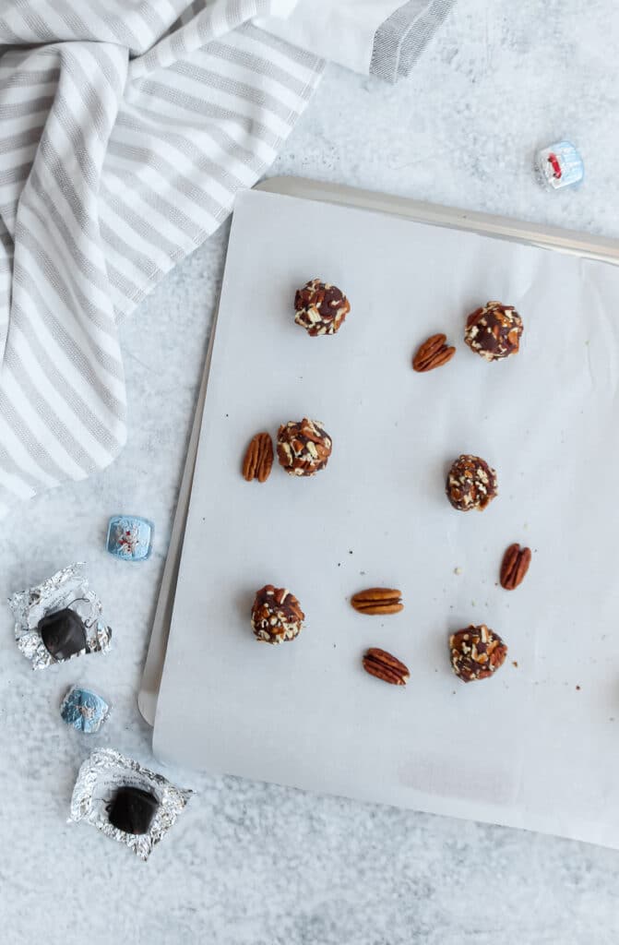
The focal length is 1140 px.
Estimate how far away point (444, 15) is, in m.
0.677
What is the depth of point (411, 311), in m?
0.673
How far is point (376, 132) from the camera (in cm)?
68.5
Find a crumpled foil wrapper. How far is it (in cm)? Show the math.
Location: (106, 787)
Edge pixels: (77, 775), (175, 821)
Apparent span = sqrt((175 - 77)^2 + (821 - 775)^2) = 108 px
Actual span: about 6.3 cm
Depth = focal length * actual span / apparent span = 1140 * 6.3 / 108 = 66.5 cm
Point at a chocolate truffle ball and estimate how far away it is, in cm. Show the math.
Location: (276, 616)
Edge pixels: (270, 584), (280, 642)
Apparent span = sqrt((280 - 270)^2 + (642 - 584)^2) = 59 px
Actual span: about 3.4 cm
Depth = focal length * actual span / apparent span = 1140 * 3.4 / 59 = 65.7 cm
